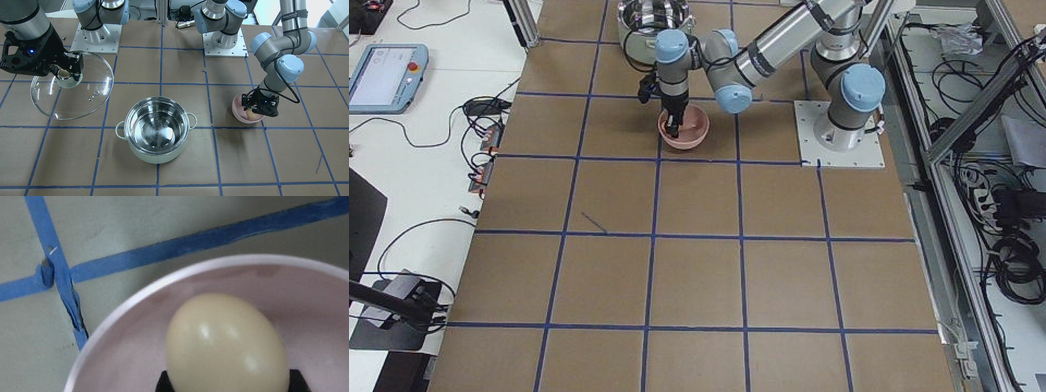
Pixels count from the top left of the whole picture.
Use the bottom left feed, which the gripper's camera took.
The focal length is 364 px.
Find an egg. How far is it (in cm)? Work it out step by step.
Position in the image: (227, 362)
Opposite edges: (166, 364), (288, 364)
Apparent span = 288 - 166 = 122 px
Physical span ≈ 4.8 cm
Distance = focal length * physical span / apparent span = 364 * 4.8 / 122 = 14.3 cm
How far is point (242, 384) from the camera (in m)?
0.133
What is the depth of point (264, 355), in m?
0.137
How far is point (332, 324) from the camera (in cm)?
18.3
